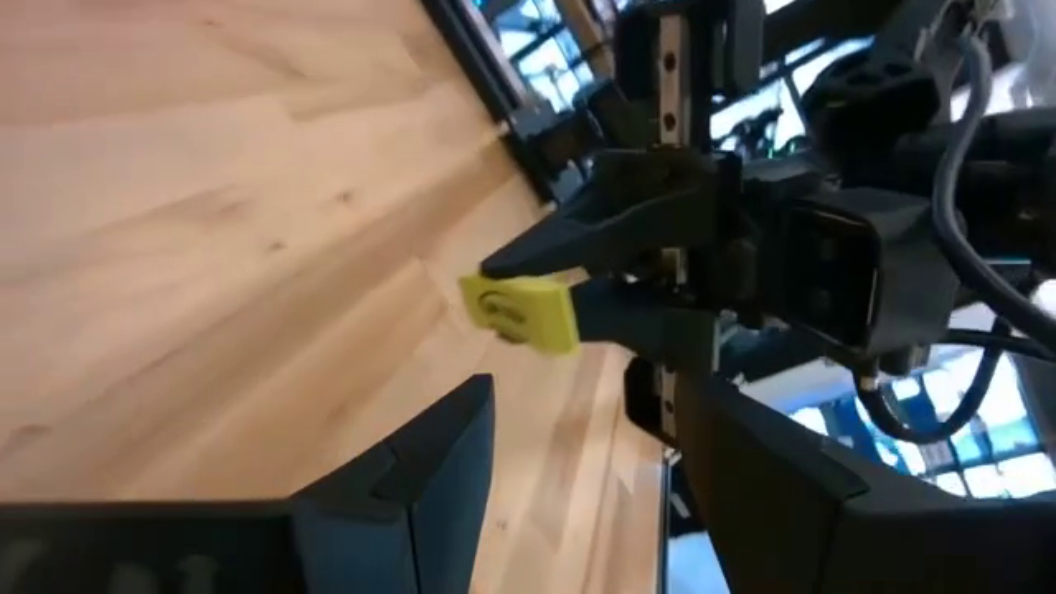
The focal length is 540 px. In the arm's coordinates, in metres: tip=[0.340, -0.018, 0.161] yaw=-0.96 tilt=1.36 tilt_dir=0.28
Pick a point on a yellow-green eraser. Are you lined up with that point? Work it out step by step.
Yellow-green eraser: pixel (518, 306)
Where the gripper would land if lowered vertically: (137, 572)
Offset right in the picture ≈ 0.013 m
Offset up in the picture ≈ 0.055 m
Picture right, in the arm's axes = (cos(yaw), sin(yaw)) = (cos(-0.96), sin(-0.96)) = (0.574, -0.819)
Picture up, in the arm's axes = (-sin(yaw), cos(yaw)) = (0.819, 0.574)
Move = offset right × picture right + offset up × picture up = 0.013 × (0.574, -0.819) + 0.055 × (0.819, 0.574) = (0.053, 0.021) m
New position = tip + move = (0.340, -0.018) + (0.053, 0.021) = (0.393, 0.003) m
Distance to move = √(0.053² + 0.021²) = 0.057 m
Lined up (within 0.02 m)? 0.057 ≥ 0.02, so no
